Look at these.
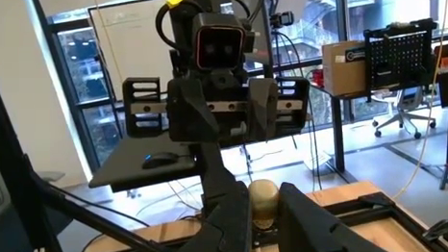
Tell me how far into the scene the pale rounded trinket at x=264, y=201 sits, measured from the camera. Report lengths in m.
about 0.10 meters
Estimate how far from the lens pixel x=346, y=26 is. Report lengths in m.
about 3.45 meters
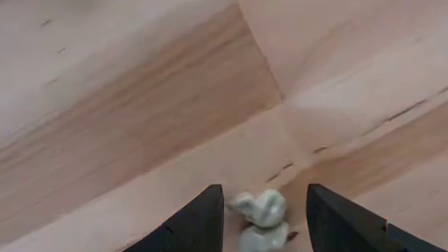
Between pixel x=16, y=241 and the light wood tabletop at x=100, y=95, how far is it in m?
about 0.07 meters
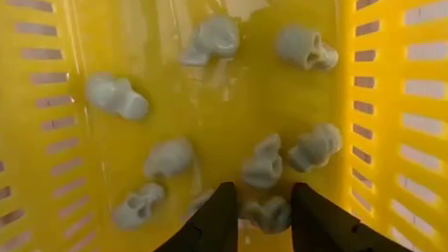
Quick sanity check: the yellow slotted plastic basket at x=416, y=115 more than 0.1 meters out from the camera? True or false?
false
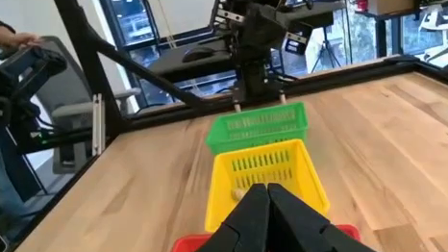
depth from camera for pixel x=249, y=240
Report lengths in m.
about 0.06 meters
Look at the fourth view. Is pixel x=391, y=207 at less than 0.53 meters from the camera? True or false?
true
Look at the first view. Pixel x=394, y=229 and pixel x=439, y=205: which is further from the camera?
pixel x=439, y=205
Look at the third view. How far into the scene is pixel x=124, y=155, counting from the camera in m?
about 0.11 meters
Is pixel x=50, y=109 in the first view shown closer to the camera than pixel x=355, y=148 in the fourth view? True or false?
false
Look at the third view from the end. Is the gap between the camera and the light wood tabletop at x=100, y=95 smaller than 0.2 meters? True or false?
true
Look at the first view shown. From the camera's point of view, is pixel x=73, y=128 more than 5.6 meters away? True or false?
false
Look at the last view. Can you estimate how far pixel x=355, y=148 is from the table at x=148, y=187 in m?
about 0.32 meters
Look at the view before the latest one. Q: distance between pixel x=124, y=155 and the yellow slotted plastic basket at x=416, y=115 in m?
about 0.09 meters
